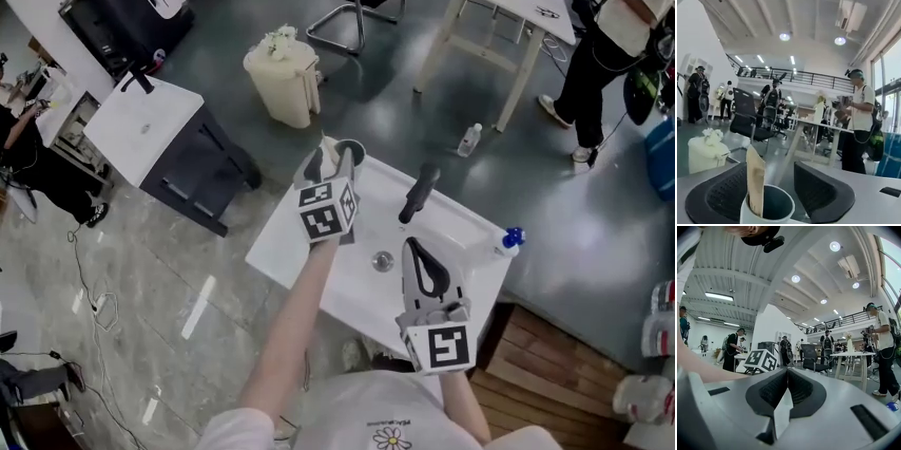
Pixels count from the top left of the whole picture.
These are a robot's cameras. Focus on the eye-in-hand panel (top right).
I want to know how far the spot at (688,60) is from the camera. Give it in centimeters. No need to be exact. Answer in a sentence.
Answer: The camera is separated from the spot at (688,60) by 183 centimeters.
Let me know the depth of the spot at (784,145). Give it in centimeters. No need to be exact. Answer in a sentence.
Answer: The spot at (784,145) appears at a camera distance of 283 centimeters.
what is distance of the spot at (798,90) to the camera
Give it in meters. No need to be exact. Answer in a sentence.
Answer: The spot at (798,90) appears at a camera distance of 6.31 meters.
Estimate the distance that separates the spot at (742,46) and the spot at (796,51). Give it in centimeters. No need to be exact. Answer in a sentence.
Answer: The actual distance between the spot at (742,46) and the spot at (796,51) is close to 380 centimeters.
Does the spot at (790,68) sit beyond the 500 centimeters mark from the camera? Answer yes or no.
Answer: Yes.
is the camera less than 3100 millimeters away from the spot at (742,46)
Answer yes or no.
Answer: No.
